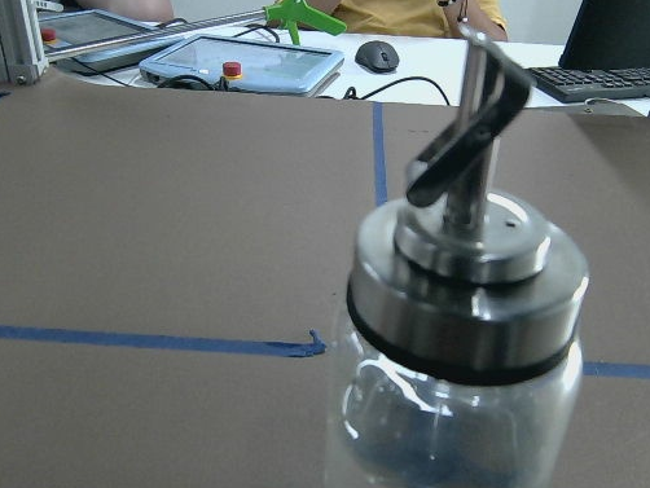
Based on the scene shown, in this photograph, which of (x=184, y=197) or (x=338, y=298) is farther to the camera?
(x=184, y=197)

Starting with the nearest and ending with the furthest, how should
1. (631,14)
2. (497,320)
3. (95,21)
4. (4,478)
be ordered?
1. (497,320)
2. (4,478)
3. (631,14)
4. (95,21)

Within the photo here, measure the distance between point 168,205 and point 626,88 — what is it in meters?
0.88

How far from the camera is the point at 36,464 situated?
27.2 cm

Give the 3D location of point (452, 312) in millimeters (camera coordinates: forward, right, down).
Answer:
(116, 25, 13)

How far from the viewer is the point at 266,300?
1.228ft

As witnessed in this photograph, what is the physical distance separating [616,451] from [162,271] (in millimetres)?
280

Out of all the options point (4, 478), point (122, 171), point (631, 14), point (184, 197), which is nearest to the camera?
point (4, 478)

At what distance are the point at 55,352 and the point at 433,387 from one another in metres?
0.27

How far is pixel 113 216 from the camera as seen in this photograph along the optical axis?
446mm

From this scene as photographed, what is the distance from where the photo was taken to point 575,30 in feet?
2.18

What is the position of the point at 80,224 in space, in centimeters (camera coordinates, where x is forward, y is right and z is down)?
(43.5, -17.7, -1.4)

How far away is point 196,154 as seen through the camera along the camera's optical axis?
0.54 metres

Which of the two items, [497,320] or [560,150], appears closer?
[497,320]

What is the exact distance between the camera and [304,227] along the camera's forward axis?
1.465ft

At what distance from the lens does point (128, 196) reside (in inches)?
18.59

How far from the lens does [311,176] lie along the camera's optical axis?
0.51m

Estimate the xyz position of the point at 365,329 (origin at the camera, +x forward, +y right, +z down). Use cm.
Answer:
(13.0, 0.9, 1.8)

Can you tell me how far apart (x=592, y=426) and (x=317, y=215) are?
23.9 cm

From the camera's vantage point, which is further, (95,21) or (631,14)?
(95,21)

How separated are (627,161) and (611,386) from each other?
12.72 inches

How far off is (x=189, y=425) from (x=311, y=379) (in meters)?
0.07

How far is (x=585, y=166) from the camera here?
0.56m
